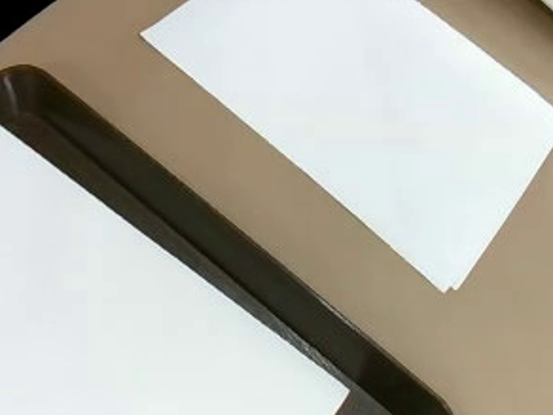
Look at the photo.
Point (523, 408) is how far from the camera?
0.441 metres.
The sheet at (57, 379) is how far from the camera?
0.380 metres.
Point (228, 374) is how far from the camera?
0.404 metres.
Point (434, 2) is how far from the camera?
0.597 metres.
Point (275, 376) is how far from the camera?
0.409 metres.
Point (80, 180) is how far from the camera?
0.440 metres.
